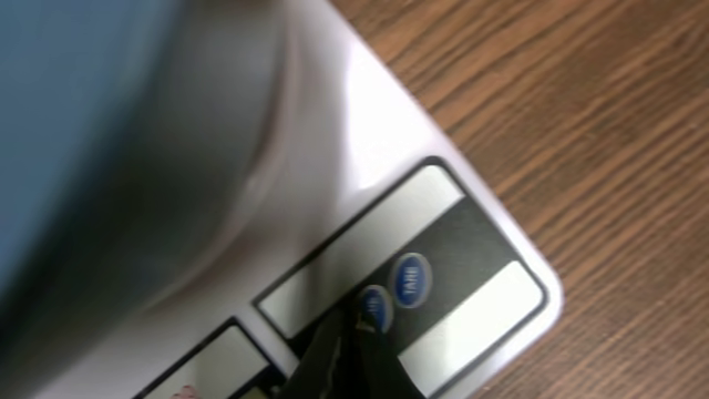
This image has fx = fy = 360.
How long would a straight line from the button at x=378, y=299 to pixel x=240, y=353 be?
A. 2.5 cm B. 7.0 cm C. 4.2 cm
C. 4.2 cm
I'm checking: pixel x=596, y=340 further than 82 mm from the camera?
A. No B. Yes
B. Yes
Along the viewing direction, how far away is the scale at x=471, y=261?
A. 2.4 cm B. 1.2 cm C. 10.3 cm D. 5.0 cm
C. 10.3 cm
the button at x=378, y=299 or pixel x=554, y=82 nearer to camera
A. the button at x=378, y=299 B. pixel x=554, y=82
A. the button at x=378, y=299
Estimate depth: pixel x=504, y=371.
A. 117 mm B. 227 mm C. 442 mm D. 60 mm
A. 117 mm
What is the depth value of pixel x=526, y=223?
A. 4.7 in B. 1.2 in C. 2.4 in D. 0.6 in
A. 4.7 in
